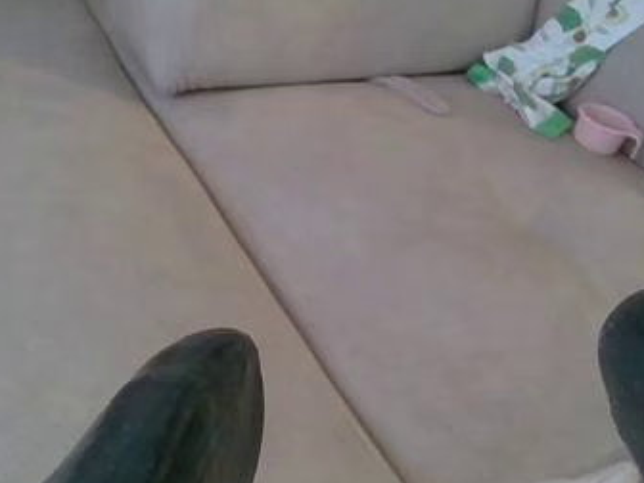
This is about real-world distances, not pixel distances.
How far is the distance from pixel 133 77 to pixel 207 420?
915 millimetres

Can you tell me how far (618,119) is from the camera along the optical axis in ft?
3.221

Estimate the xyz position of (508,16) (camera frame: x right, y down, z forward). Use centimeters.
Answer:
(25.9, -31.2, 105.8)

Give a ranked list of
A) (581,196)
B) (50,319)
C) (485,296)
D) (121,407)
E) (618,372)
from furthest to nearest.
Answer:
(581,196) → (485,296) → (50,319) → (618,372) → (121,407)

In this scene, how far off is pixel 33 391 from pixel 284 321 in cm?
21.7

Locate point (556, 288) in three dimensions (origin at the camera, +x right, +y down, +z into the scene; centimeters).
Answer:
(23.5, 4.7, 75.5)

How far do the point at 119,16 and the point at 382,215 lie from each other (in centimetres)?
42.1

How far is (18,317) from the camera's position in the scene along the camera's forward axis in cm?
59.3

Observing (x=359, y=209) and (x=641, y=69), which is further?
(x=641, y=69)

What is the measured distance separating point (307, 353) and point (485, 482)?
7.02 inches

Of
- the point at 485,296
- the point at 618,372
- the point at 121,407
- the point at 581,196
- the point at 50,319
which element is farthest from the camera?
the point at 581,196

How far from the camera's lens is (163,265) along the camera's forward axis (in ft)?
2.236

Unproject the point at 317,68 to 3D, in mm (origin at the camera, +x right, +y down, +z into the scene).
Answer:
(-5, -213, 956)

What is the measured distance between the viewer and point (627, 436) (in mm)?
95

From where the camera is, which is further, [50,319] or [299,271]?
[299,271]

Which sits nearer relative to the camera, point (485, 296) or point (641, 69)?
point (485, 296)

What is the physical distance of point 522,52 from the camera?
104.2 centimetres

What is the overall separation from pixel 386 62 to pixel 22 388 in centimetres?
63.5

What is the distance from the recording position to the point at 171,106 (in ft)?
2.962

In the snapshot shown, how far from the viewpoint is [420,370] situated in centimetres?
64.6

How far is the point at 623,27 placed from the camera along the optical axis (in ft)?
3.292

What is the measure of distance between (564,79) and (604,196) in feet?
0.679

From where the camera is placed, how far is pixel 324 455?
22.01 inches
